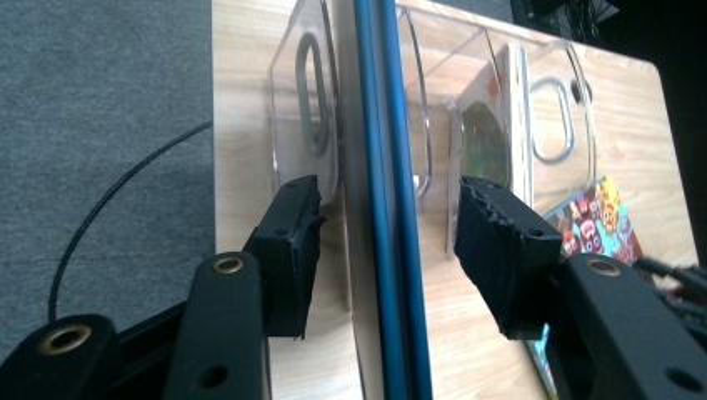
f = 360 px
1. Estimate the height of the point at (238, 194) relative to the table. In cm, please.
0.0
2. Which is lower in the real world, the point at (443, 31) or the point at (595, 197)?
point at (595, 197)
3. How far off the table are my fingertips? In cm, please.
23.1
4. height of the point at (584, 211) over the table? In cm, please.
2.2
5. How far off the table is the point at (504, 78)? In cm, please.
12.1
